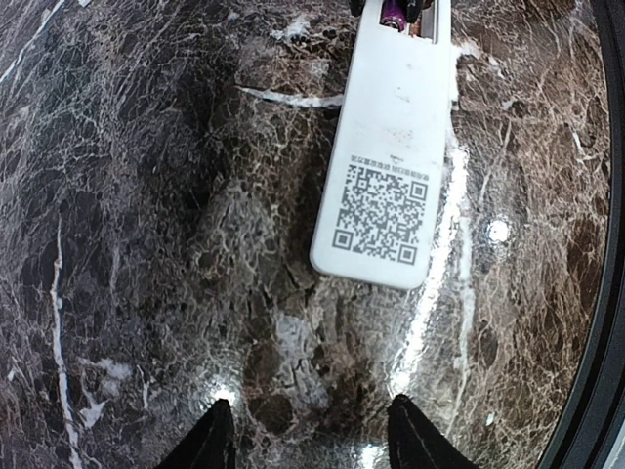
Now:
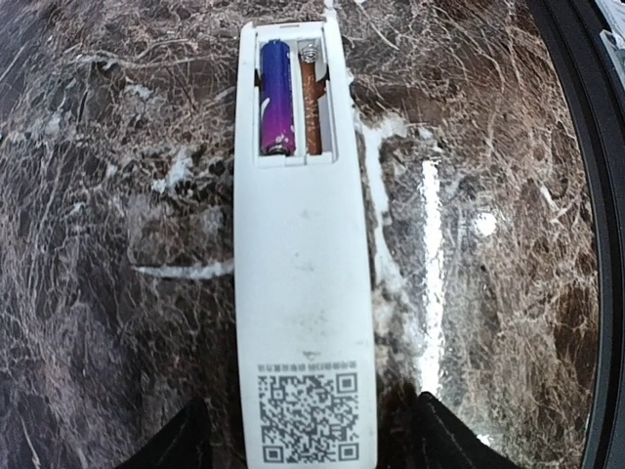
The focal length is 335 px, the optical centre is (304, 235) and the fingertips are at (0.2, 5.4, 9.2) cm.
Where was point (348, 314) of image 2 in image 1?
[429, 139]
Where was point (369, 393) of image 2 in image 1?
[434, 206]
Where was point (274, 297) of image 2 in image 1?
[376, 110]
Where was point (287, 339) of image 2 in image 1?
[380, 142]
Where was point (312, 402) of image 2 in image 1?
[388, 198]
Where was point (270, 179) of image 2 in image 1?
[386, 37]
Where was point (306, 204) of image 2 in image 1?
[410, 61]
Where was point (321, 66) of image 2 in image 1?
out of view
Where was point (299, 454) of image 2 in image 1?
[365, 245]
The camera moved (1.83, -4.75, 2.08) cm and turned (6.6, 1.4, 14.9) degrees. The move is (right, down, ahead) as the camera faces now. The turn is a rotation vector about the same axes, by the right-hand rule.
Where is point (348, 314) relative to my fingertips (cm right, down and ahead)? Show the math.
In image 1: (429, 139)
Lens distortion: too large to triangulate
Estimated depth ≈ 8.2 cm
Right of the camera = (x − centre x) × depth ÷ focal length = (348 − 304) × 8.2 ÷ 335 = 1.1 cm
Down from the camera = (y − centre y) × depth ÷ focal length = (314 − 235) × 8.2 ÷ 335 = 1.9 cm
From the fingertips = (right, down, depth) − fingertips = (1.1, 1.9, 8.2) − (0.2, 5.4, 9.2) = (0.9, -3.5, -1.0) cm
Between the fingers? no
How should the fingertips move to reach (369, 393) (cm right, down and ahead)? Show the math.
In image 1: (434, 206)
Lens distortion: too large to triangulate
Estimated depth ≈ 7.7 cm
Right of the camera ≈ 1.6 cm
Down from the camera ≈ 4.0 cm
From the fingertips = (right, down, depth) − fingertips = (1.6, 4.0, 7.7) − (0.2, 5.4, 9.2) = (1.4, -1.4, -1.5) cm
Between the fingers? no
